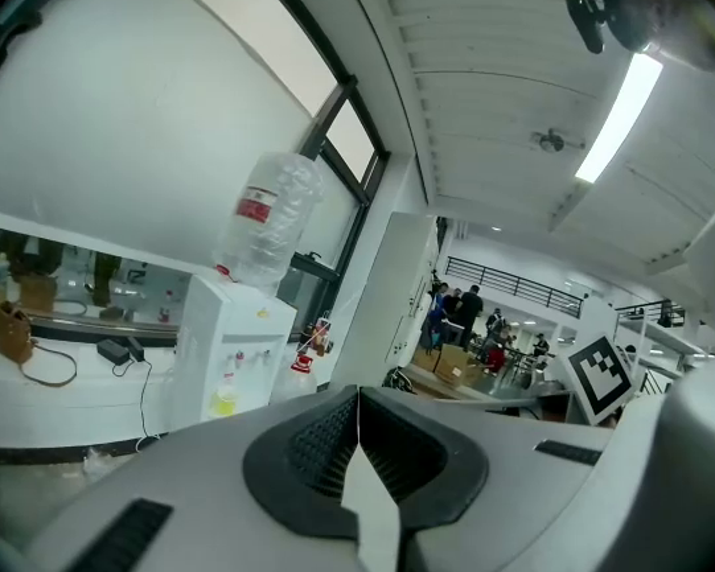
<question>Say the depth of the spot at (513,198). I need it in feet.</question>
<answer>About 7.6 ft.</answer>
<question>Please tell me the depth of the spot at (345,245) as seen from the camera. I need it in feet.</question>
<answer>About 6.6 ft.</answer>
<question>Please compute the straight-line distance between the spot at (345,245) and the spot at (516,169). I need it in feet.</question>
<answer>About 7.3 ft.</answer>
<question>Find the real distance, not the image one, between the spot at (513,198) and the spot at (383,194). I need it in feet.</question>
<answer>About 6.4 ft.</answer>
